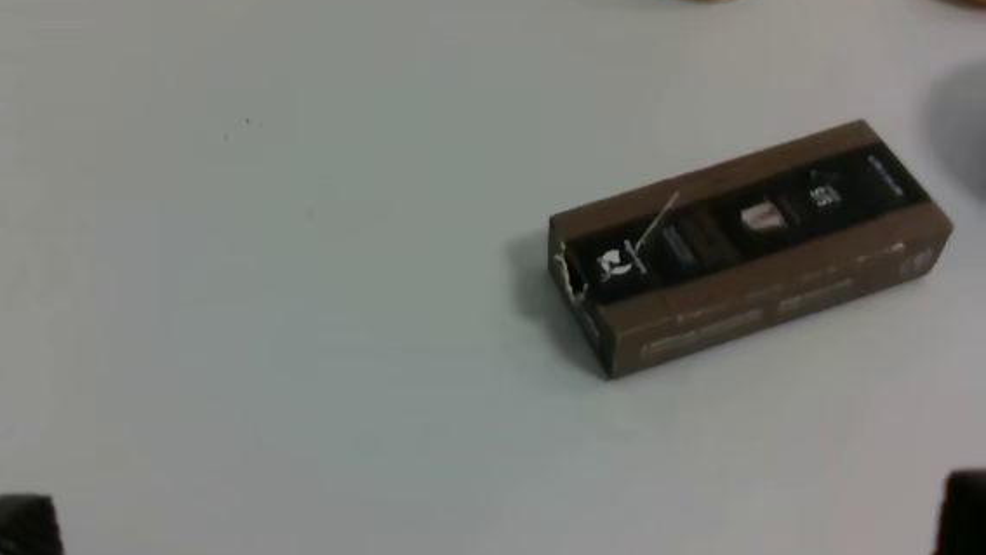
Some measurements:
- Quick check: width of the brown box @ (x=752, y=251)?
a) 4.0 centimeters b) 7.1 centimeters
- b)
- How long is the brown box @ (x=752, y=251) in reality?
a) 15.3 centimeters b) 27.1 centimeters c) 8.6 centimeters d) 48.3 centimeters
- a)
- The brown box @ (x=752, y=251) is how far from the camera?
a) 42.0 centimeters b) 27.7 centimeters
- a)
